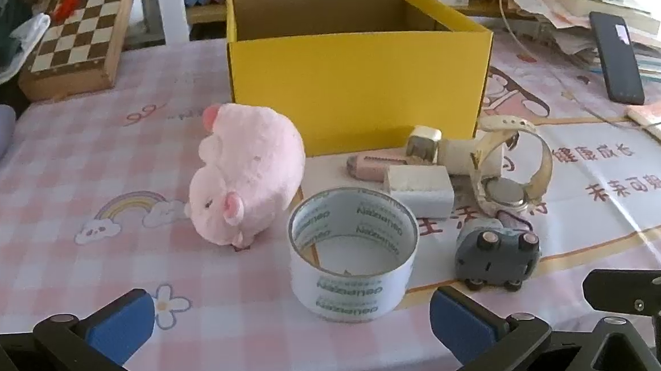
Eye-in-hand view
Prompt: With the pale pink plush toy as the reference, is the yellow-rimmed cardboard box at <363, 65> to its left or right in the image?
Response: Right

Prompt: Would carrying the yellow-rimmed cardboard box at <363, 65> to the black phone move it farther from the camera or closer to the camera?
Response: Farther

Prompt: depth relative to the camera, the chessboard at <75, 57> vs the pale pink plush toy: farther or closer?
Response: Farther

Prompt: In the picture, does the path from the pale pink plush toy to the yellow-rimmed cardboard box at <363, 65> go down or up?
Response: Up

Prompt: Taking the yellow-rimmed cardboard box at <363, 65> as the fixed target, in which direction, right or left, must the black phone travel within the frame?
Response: Left

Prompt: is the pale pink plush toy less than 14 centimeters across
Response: Yes

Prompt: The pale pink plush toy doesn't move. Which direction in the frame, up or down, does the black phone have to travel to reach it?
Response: Down

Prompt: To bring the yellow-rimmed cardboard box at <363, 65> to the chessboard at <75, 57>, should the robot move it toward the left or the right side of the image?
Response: Left

